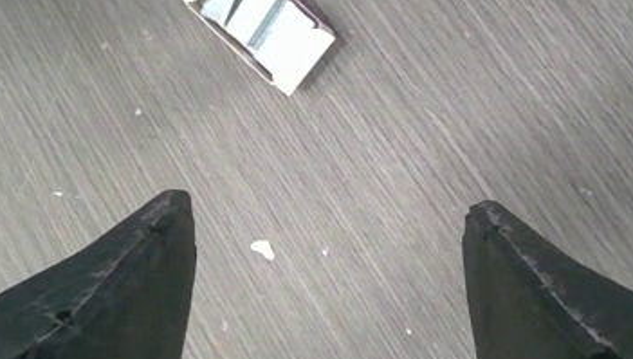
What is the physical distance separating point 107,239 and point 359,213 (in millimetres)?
196

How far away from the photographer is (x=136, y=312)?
0.355 feet

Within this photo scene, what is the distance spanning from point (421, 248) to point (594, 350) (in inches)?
8.89

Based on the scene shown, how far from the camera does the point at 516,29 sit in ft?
0.933

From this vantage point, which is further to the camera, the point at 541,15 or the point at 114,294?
the point at 541,15

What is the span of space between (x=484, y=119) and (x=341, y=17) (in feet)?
0.230

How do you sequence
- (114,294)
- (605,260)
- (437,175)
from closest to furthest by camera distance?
(114,294)
(605,260)
(437,175)

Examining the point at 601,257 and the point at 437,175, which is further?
the point at 437,175

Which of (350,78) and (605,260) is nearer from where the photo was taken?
(605,260)

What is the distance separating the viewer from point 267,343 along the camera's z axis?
12.90 inches

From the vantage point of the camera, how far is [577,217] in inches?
11.05

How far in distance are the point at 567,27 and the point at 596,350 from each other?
0.732 feet

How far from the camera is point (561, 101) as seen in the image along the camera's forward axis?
280mm

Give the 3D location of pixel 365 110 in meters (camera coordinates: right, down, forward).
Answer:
(0.020, -0.027, 0.307)

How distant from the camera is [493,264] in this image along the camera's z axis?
0.120 m

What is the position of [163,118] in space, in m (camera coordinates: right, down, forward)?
(-0.066, -0.027, 0.340)

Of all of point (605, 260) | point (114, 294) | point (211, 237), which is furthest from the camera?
point (211, 237)

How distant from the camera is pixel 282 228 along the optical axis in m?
0.323

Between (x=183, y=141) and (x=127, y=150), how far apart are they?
0.028m

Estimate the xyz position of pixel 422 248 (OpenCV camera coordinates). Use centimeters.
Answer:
(4.1, 2.6, 30.2)

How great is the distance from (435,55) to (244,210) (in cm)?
10.2

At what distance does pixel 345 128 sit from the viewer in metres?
0.310

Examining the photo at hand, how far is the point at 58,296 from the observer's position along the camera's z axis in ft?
0.317
